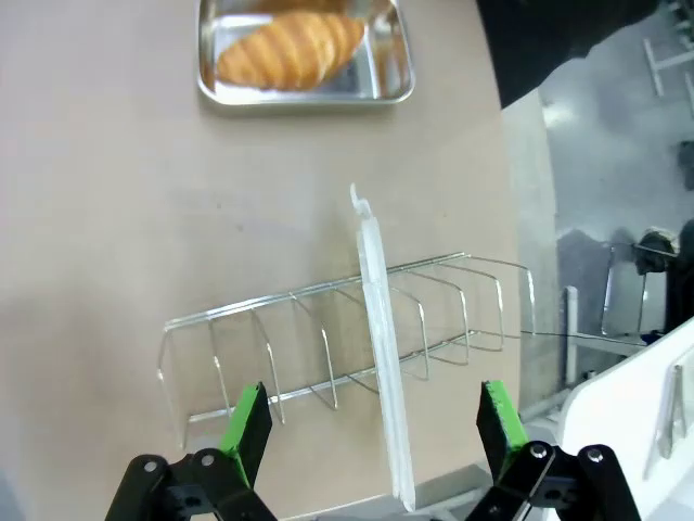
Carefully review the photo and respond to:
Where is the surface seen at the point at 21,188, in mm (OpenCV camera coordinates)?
(-289, -74, 256)

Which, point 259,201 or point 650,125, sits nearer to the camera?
point 259,201

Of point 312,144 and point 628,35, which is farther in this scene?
point 628,35

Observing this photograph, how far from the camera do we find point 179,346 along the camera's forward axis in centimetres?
31.2

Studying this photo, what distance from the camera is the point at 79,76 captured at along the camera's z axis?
26.8 cm

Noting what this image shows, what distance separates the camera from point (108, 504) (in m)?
0.29

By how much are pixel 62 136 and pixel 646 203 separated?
8.835 ft

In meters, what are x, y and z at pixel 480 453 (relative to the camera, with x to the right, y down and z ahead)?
(0.164, 0.221, 0.427)

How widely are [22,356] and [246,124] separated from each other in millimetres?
298

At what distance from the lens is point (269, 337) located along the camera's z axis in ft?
1.11

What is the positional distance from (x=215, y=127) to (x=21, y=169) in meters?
0.19

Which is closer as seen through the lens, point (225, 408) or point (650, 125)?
point (225, 408)

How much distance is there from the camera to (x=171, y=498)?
8.3 centimetres

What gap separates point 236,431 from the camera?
0.359 feet

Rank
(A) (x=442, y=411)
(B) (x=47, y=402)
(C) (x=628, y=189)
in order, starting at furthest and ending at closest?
(C) (x=628, y=189)
(A) (x=442, y=411)
(B) (x=47, y=402)

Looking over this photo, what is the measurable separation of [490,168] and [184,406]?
15.57 inches

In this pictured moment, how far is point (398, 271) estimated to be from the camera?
37.5 cm

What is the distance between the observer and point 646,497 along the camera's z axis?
2.221ft

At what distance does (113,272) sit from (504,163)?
0.42m

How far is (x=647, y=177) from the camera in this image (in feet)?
6.27

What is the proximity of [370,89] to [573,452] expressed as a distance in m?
0.60

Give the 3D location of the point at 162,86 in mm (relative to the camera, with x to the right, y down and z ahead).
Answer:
(-165, -165, 295)

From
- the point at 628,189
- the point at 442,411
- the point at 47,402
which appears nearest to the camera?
the point at 47,402
